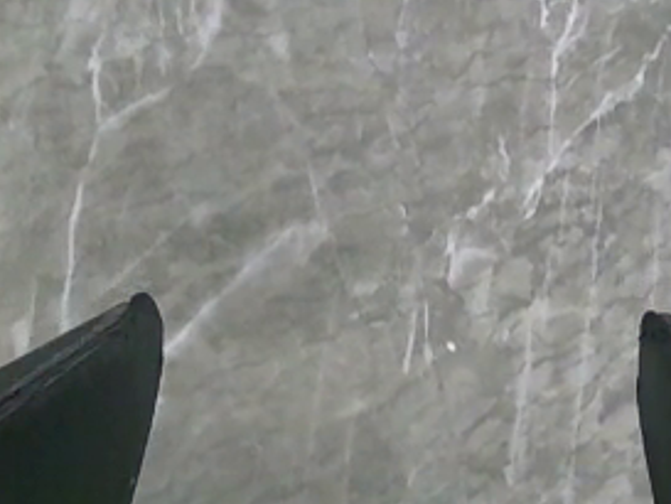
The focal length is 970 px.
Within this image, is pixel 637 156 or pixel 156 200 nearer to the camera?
pixel 156 200

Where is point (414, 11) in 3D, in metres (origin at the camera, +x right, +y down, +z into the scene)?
(0.034, -0.102, 0.402)

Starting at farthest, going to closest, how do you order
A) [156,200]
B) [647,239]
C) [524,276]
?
[647,239], [524,276], [156,200]

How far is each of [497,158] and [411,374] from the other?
10.1 centimetres

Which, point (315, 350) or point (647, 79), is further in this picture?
point (647, 79)

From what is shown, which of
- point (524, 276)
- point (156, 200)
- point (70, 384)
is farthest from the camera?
point (524, 276)

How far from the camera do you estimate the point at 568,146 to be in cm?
42.1

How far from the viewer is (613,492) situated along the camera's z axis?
400mm

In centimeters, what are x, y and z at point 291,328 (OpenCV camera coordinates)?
(-1.5, 2.8, 36.0)

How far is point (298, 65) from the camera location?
377 millimetres

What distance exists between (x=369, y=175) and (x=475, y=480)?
127 millimetres

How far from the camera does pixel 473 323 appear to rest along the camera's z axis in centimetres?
38.8

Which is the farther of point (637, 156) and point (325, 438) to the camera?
point (637, 156)

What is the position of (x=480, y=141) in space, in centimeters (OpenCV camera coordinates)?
(6.2, -4.7, 40.3)

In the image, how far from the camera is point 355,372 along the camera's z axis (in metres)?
0.366

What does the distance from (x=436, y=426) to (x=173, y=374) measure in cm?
10.4

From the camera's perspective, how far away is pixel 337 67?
384 millimetres

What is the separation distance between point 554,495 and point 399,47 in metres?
0.194

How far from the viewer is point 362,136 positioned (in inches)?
15.08

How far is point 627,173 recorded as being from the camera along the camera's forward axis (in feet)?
1.412

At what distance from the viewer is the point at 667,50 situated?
0.452 m

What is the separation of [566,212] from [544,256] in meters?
0.024

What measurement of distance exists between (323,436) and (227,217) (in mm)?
87
